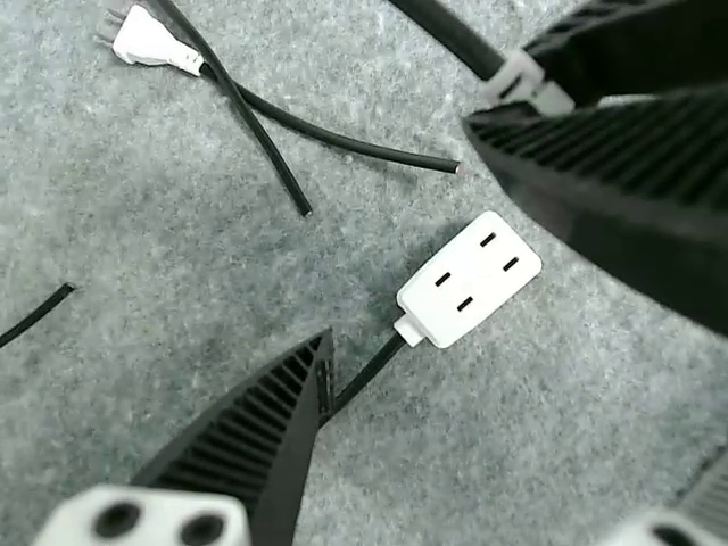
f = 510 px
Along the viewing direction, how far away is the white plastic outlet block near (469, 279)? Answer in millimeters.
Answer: ~184 millimeters
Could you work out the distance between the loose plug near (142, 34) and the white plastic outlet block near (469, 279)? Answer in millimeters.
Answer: ~177 millimeters
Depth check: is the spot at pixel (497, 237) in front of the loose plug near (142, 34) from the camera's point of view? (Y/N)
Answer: Y
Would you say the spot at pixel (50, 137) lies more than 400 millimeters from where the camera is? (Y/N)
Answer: N
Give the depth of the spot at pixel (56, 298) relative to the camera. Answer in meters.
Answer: ~0.225 meters
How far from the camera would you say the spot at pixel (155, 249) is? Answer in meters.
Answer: ~0.223 meters
